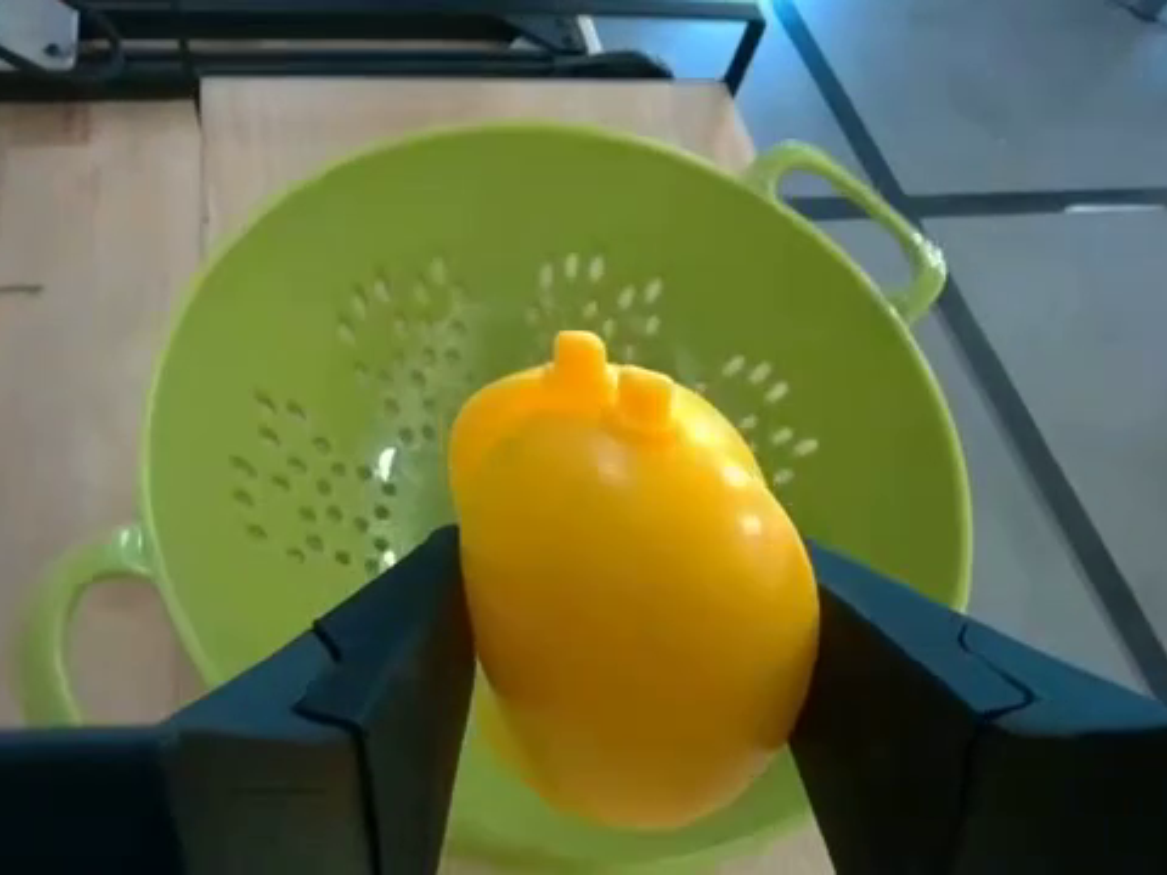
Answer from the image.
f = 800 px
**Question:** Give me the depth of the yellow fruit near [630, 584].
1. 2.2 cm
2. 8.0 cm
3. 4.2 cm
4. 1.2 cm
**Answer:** 2.

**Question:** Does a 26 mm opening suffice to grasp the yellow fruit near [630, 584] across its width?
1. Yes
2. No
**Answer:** 2.

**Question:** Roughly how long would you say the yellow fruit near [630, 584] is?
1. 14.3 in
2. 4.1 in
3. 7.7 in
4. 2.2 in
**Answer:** 4.

